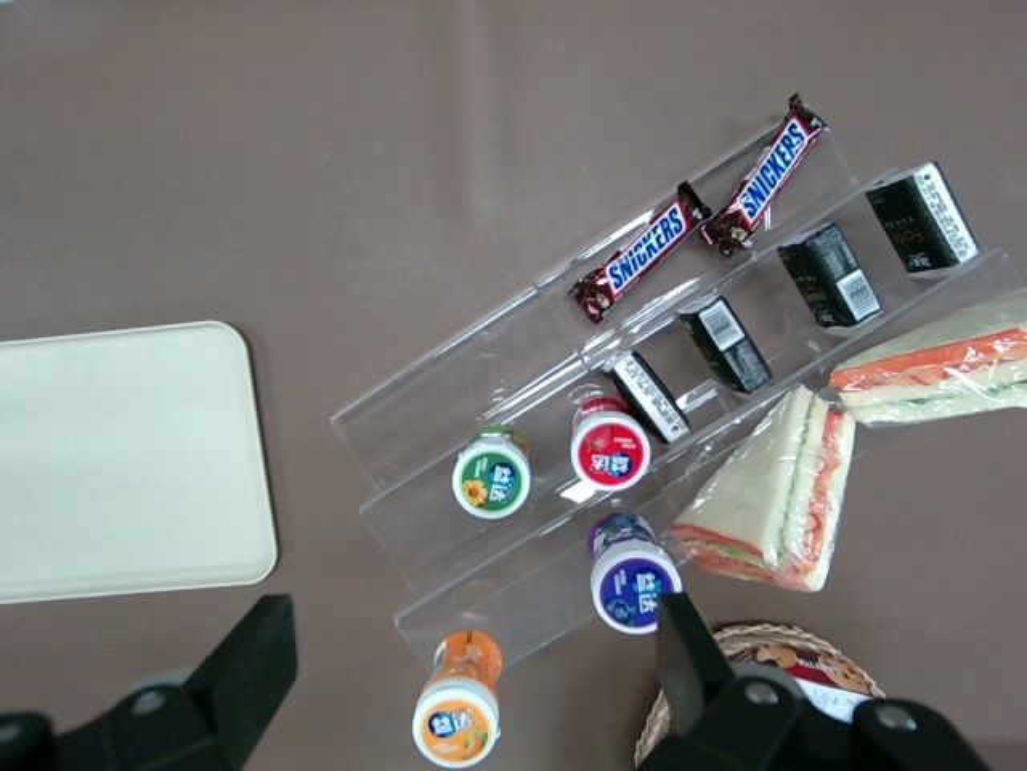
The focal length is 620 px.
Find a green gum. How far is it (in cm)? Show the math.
Location: (493, 476)
Opposite edges: (462, 507), (522, 447)
Apparent size = sqrt((522 - 462)^2 + (507 - 447)^2) = 85 px
True size: about 6.0 cm
Depth = focal length * true size / apparent size = 620 * 6.0 / 85 = 43.8 cm
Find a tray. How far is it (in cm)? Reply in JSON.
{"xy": [130, 458], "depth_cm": 62.1}
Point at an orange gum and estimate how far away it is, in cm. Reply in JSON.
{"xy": [458, 710], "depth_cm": 39.2}
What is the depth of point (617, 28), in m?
0.560
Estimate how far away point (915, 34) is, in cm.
54.9
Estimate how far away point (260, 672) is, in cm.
12.0
